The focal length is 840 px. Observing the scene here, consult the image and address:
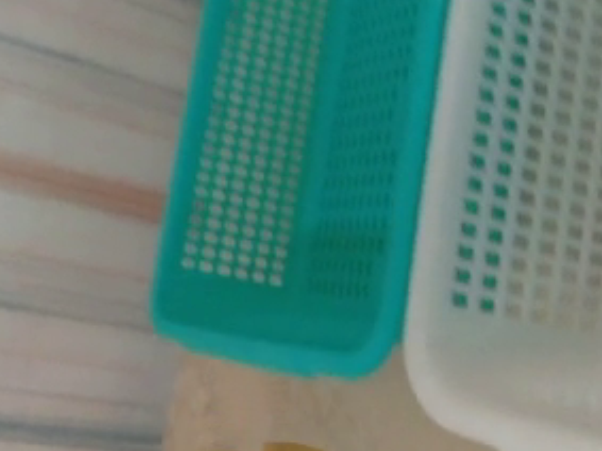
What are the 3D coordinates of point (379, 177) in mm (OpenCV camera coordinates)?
(53, -33, 575)

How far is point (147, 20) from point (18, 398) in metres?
0.383

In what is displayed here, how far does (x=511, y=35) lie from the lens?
1.285 ft

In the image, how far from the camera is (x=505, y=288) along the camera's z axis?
38.3cm

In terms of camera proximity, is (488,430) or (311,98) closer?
(488,430)

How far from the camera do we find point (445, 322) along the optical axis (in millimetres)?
371

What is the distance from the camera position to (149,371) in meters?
0.826

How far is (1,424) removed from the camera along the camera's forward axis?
0.744 meters

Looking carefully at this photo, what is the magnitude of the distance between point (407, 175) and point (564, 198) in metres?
0.074

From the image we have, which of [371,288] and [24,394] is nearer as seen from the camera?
[371,288]

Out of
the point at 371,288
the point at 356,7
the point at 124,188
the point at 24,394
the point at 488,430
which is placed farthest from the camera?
the point at 124,188

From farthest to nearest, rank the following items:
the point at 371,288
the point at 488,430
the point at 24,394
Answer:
the point at 24,394 → the point at 371,288 → the point at 488,430

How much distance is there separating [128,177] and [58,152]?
0.074 metres

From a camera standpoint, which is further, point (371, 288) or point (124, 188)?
point (124, 188)

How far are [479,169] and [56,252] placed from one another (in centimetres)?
50.1

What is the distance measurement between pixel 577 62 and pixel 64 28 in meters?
0.525

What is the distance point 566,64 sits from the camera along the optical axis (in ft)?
1.316

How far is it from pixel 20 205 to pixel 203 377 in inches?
9.03

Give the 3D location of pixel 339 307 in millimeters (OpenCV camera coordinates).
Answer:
(25, 56, 582)

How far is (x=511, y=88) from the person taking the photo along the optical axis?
1.281ft

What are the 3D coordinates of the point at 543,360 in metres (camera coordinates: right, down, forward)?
(0.107, 0.060, 0.382)

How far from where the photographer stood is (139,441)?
2.687 ft

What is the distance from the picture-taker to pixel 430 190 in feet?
1.239
